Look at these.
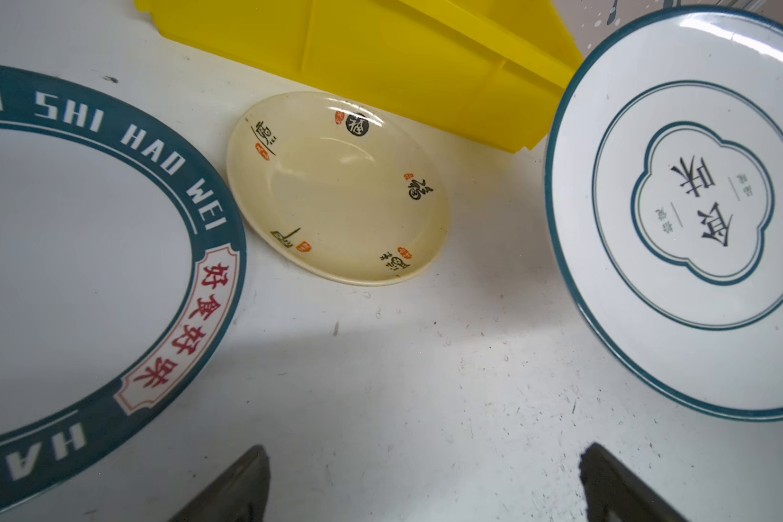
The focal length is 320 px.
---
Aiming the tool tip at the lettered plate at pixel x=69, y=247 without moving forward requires 156 millimeters left and 35 millimeters up.
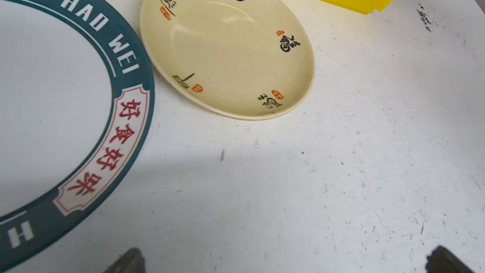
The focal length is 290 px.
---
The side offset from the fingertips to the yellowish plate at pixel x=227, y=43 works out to 49 millimeters left.
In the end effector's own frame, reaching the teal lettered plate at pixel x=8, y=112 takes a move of 149 millimeters left, 9 millimeters up and 78 millimeters forward.
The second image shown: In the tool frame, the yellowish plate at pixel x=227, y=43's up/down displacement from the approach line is 11 millimeters up.
